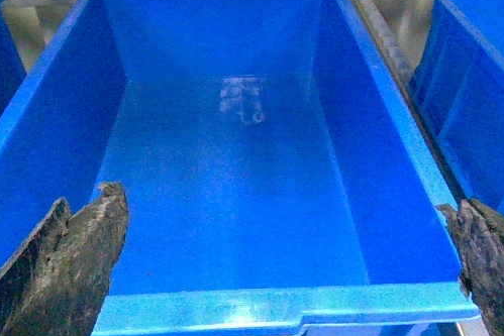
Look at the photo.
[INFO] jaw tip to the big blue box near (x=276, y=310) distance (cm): 14.6
